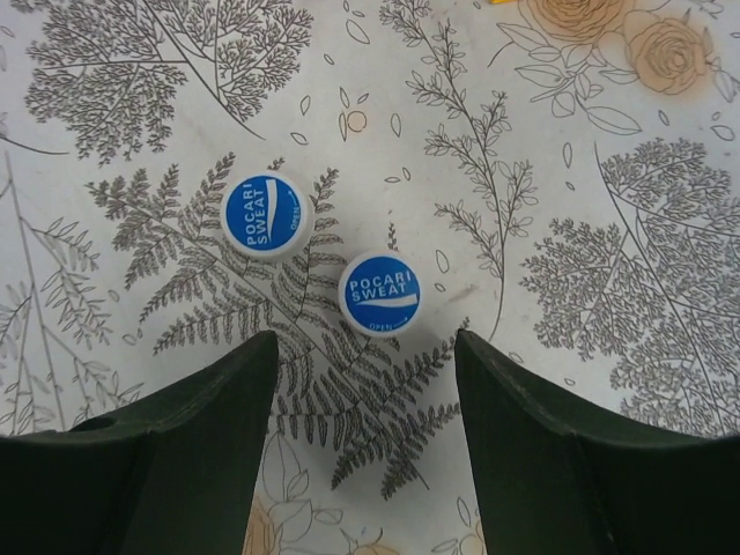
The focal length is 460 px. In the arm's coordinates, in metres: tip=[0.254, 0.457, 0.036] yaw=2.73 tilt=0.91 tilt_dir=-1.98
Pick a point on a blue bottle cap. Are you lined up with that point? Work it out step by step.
Blue bottle cap: pixel (378, 283)
Going straight down, the gripper lands at: (366, 340)
Gap right in the picture ≈ 0.004 m
Gap up in the picture ≈ 0.018 m
Picture right, in the arm's axes = (cos(yaw), sin(yaw)) = (cos(2.73), sin(2.73)) = (-0.916, 0.400)
Picture up, in the arm's axes = (-sin(yaw), cos(yaw)) = (-0.400, -0.916)
Move = gap right * picture right + gap up * picture up = 0.004 * (-0.916, 0.400) + 0.018 * (-0.400, -0.916) = (-0.011, -0.015) m
New position = tip + move = (0.254, 0.457) + (-0.011, -0.015) = (0.243, 0.442) m
Length of the move = sqrt((-0.011)^2 + (-0.015)^2) = 0.019 m
Lined up (within 0.02 m)? 0.019 < 0.02, so yes
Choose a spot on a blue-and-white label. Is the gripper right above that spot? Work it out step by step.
Blue-and-white label: pixel (263, 207)
Going straight down, the gripper lands at: (366, 340)
Gap right in the picture ≈ -0.033 m
Gap up in the picture ≈ 0.043 m
Picture right, in the arm's axes = (cos(yaw), sin(yaw)) = (cos(2.73), sin(2.73)) = (-0.916, 0.400)
Picture up, in the arm's axes = (-sin(yaw), cos(yaw)) = (-0.400, -0.916)
Move = gap right * picture right + gap up * picture up = -0.033 * (-0.916, 0.400) + 0.043 * (-0.400, -0.916) = (0.013, -0.053) m
New position = tip + move = (0.254, 0.457) + (0.013, -0.053) = (0.267, 0.404) m
Length of the move = sqrt(0.013^2 + (-0.053)^2) = 0.055 m
Lined up (within 0.02 m)? 0.055 >= 0.02, so no
